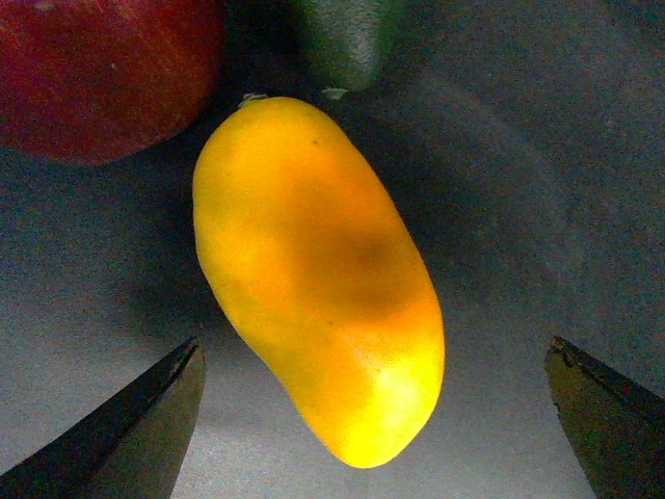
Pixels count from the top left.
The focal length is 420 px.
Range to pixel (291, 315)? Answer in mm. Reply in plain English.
103mm from the camera.
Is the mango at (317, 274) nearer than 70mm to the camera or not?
No.
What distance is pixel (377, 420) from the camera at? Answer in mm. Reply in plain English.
It's 110mm away.
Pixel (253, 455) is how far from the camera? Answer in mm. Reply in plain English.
Close to 147mm.
